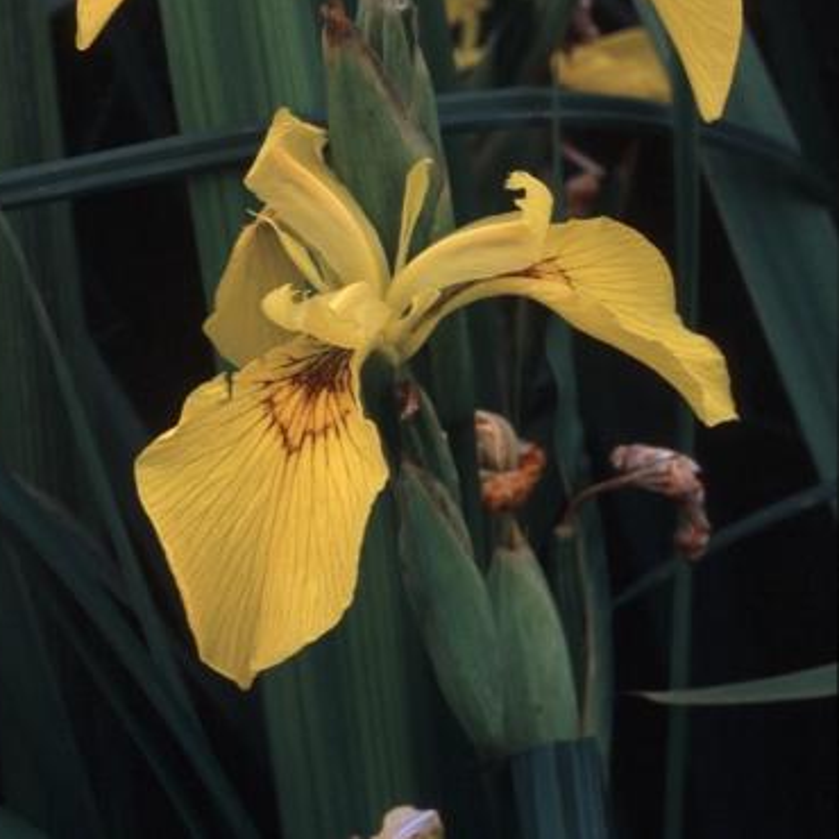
distance from the yellow petal at pixel <264, 506> to the green bud sheath at pixel <450, 606>:
3.7 centimeters.
the yellow petal at pixel <264, 506> physical width:
2.9 centimeters.
the iris bloom cluster at pixel <314, 239> depth estimate:
42.6 centimeters.
